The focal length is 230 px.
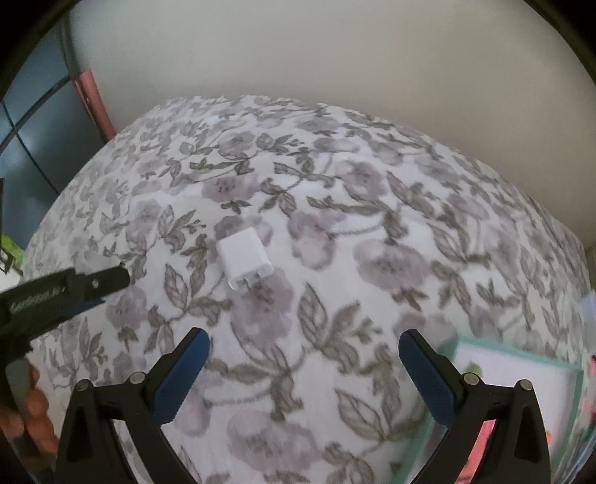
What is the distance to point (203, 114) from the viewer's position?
0.400 m

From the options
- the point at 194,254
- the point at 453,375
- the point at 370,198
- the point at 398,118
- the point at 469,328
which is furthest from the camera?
the point at 398,118

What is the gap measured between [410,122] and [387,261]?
1.054ft

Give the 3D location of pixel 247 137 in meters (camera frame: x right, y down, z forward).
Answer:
(-0.089, -0.205, 0.329)

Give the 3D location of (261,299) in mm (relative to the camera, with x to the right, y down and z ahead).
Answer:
(-36, 34, 201)

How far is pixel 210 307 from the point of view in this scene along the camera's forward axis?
19.9 cm

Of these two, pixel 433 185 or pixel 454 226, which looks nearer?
pixel 454 226

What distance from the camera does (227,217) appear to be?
24.7 cm

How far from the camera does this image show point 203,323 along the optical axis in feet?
0.630

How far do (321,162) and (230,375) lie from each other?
0.271 m

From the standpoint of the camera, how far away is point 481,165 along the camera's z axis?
0.292 meters

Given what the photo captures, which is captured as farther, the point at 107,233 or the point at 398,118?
the point at 398,118

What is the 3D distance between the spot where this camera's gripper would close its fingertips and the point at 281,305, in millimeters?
72

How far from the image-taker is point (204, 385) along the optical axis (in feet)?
0.542

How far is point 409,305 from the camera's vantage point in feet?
0.630

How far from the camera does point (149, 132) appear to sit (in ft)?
1.309

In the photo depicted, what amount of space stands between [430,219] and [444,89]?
0.276m

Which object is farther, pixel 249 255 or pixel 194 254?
pixel 194 254

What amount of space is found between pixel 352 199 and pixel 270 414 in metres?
0.232

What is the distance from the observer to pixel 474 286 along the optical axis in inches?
7.62

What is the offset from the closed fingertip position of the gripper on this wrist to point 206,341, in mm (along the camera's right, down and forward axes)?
(-48, 2, -29)

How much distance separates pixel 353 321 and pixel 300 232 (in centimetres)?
10.2

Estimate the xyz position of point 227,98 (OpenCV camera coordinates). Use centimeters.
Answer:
(-18.4, -40.1, 43.5)

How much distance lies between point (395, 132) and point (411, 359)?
373mm

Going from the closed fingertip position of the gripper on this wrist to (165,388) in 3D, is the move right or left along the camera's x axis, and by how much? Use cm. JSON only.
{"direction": "left", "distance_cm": 5.0}

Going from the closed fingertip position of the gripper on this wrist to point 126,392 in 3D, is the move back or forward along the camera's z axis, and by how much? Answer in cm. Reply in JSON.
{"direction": "back", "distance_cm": 7.8}

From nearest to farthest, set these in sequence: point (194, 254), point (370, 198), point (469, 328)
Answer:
1. point (469, 328)
2. point (194, 254)
3. point (370, 198)
